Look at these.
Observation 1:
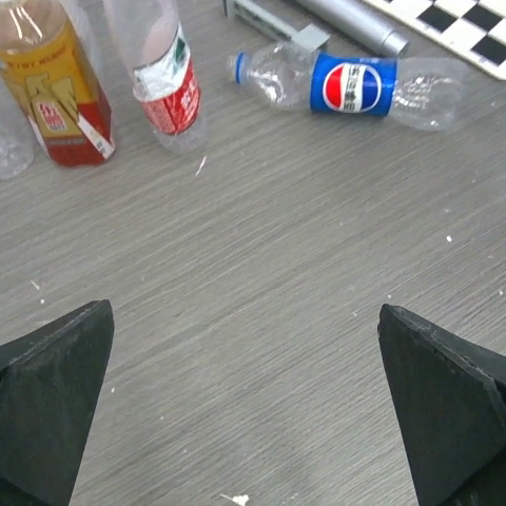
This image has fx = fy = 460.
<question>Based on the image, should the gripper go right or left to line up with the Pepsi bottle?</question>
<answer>right</answer>
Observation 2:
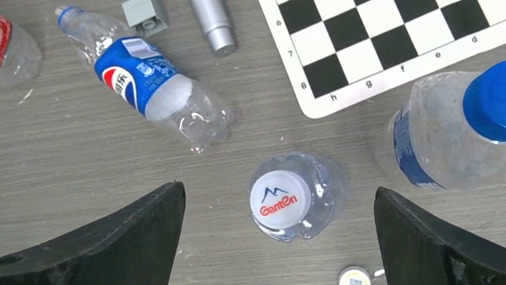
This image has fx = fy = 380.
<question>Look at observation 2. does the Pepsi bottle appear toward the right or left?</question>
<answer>left</answer>
